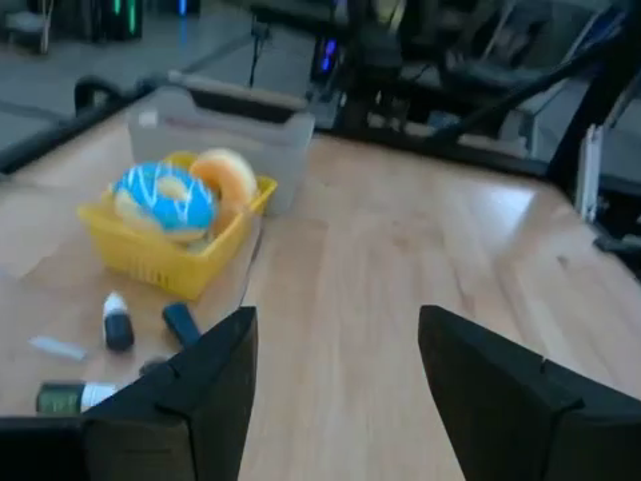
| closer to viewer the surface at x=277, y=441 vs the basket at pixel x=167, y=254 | the surface at x=277, y=441 |
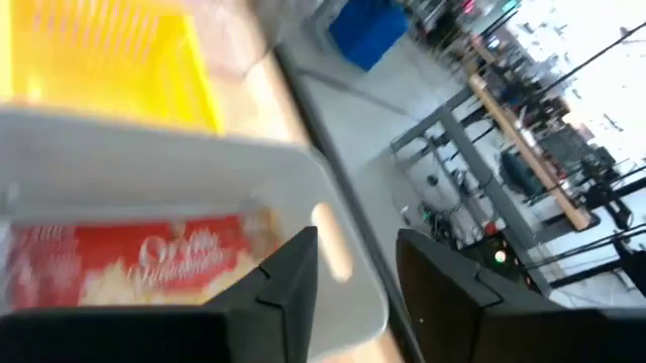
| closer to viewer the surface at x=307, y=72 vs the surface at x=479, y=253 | the surface at x=479, y=253 |
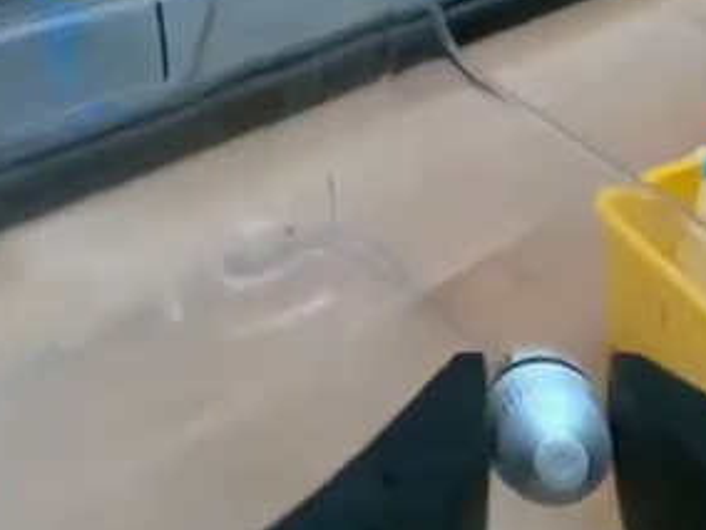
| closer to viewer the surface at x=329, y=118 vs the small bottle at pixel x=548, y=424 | the small bottle at pixel x=548, y=424 |
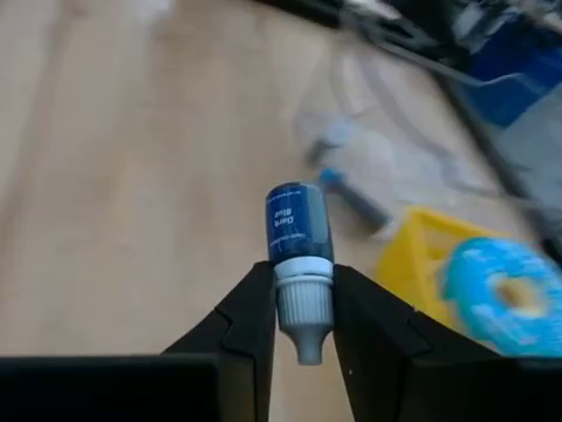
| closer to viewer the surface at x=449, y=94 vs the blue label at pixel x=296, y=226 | the blue label at pixel x=296, y=226 |
